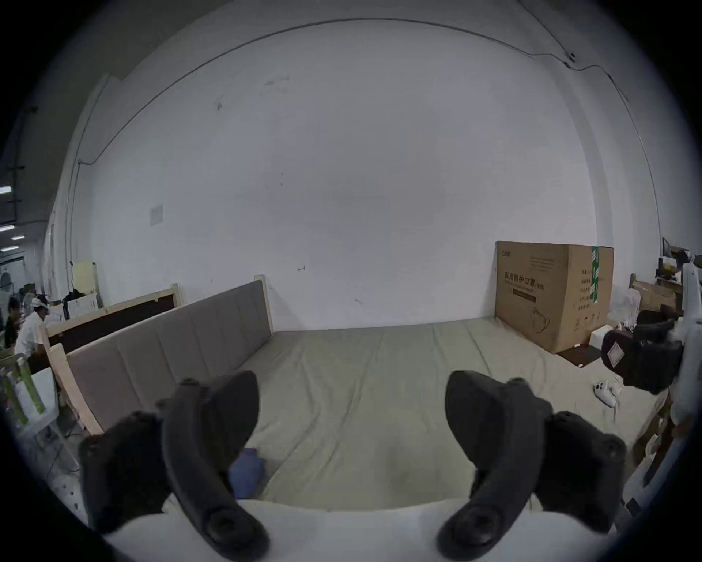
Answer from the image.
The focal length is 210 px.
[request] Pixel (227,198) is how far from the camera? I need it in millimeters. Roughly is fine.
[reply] ~1182 millimeters
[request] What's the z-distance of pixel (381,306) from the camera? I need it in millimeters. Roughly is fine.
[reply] ~1238 millimeters
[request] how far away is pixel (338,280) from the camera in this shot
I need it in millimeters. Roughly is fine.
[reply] ~1228 millimeters
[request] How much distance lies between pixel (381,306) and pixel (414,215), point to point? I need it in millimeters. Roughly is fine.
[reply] ~574 millimeters
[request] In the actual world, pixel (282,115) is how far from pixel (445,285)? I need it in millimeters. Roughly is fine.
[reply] ~1559 millimeters
